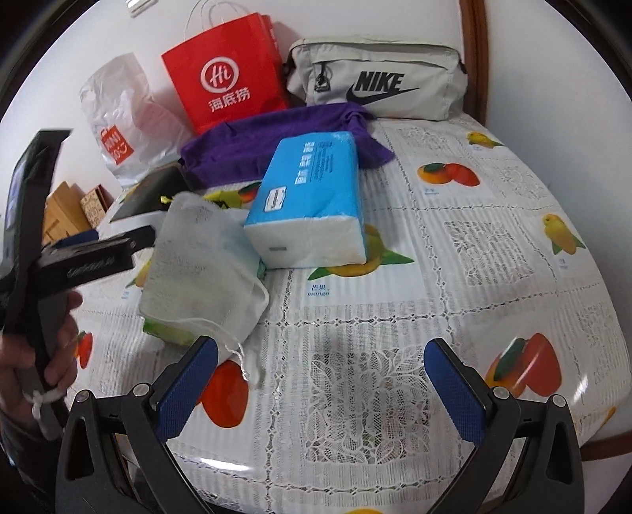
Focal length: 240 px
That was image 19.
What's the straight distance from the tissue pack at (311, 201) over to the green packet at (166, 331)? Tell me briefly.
Around 6.1 inches, point to point.
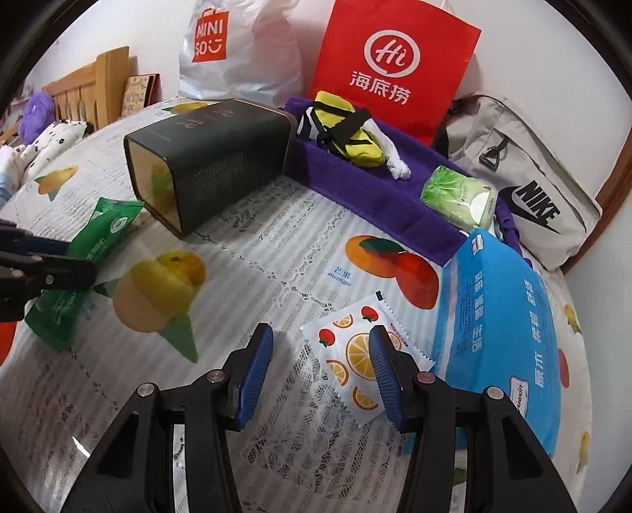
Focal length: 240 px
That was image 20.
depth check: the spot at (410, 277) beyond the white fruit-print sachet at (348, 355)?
Yes
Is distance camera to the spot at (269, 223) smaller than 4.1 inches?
No
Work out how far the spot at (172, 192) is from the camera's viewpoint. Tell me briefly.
About 4.6 inches from the camera.
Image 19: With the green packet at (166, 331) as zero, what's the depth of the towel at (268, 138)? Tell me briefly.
9.3 inches farther.
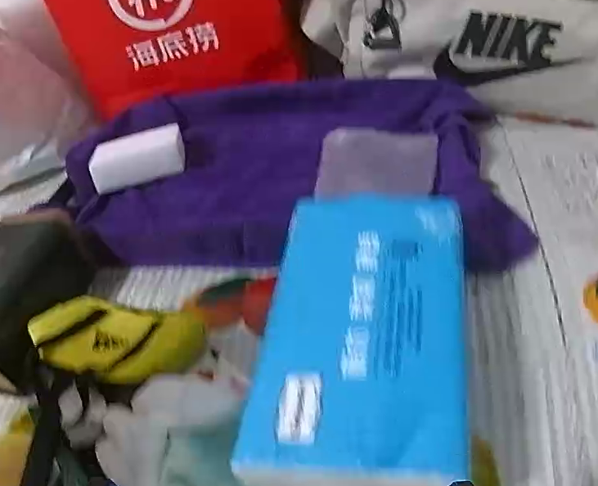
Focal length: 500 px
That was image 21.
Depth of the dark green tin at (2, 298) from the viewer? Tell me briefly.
Around 10.8 inches.
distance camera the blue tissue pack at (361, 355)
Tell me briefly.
Around 7.5 inches.
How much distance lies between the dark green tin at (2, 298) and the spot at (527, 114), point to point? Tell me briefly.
17.4 inches
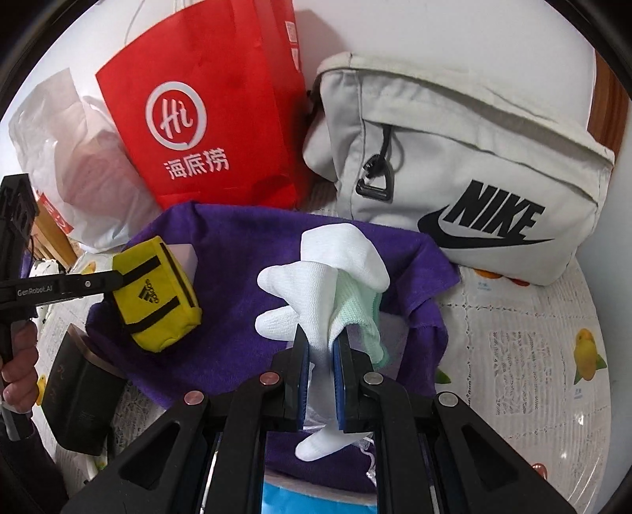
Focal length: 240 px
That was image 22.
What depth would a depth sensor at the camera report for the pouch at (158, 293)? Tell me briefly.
About 7.5 inches.
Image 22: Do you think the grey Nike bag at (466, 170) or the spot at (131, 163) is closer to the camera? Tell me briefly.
Going with the grey Nike bag at (466, 170).
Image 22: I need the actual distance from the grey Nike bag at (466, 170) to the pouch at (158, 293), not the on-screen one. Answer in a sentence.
It comes to 11.1 inches.
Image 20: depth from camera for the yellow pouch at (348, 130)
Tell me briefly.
Depth: 9.0 inches.
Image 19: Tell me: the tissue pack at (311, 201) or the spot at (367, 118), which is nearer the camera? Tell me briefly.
The tissue pack at (311, 201), I think.
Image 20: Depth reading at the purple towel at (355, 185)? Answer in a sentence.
The depth is 7.7 inches.
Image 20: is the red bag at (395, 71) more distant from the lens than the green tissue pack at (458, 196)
Yes
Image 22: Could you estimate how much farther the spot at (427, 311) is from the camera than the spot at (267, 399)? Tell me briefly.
Just about 3.7 inches.
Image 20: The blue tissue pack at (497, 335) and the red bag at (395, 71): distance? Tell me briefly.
Close to 14.9 inches.
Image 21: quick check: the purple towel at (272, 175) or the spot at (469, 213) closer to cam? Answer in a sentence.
That's the spot at (469, 213).
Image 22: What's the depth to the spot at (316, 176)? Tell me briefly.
About 12.5 inches from the camera.
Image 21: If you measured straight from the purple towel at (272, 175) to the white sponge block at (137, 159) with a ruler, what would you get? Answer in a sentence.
It comes to 4.8 inches.
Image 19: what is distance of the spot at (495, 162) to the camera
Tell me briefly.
Close to 10.7 inches.
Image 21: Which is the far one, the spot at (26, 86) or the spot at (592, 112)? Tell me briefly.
Looks like the spot at (26, 86).
